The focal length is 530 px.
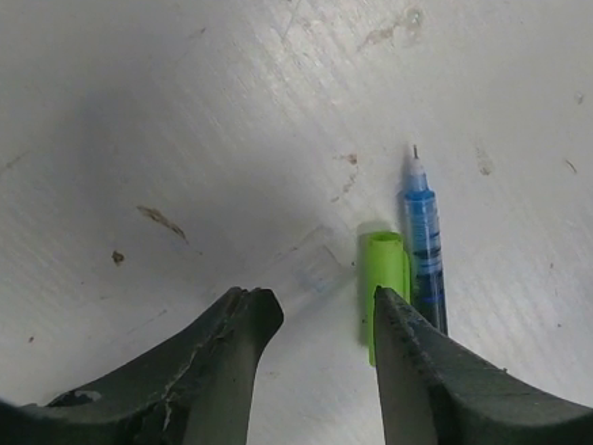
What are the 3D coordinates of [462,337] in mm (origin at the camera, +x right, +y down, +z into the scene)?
(56, 39, 177)

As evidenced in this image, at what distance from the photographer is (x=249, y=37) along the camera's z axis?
0.461 ft

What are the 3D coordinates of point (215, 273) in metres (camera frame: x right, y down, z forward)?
(-0.024, 0.015, 0.157)

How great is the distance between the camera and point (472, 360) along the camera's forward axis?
91mm

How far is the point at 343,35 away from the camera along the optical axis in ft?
0.473

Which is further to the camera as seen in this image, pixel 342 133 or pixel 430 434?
pixel 342 133

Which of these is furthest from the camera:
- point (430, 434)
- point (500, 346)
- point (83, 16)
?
point (500, 346)

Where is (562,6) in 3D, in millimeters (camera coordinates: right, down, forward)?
(77, -63, 151)

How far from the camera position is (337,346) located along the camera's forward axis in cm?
17.1

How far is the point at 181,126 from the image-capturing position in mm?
144

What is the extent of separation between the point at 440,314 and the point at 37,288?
0.119m

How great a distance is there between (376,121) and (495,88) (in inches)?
1.47

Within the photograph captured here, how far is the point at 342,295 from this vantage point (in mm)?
166

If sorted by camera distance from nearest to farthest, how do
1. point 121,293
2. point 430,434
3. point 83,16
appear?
point 430,434 → point 83,16 → point 121,293

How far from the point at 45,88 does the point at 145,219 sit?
0.041 m

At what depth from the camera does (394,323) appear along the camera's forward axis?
112 millimetres

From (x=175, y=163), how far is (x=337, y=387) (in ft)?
0.293

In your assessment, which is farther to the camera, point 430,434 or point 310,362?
point 310,362

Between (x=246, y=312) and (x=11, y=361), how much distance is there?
0.255ft

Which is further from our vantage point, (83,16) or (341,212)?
(341,212)

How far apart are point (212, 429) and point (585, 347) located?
15.4 centimetres

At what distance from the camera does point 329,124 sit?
0.150m

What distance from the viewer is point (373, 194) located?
0.158 metres
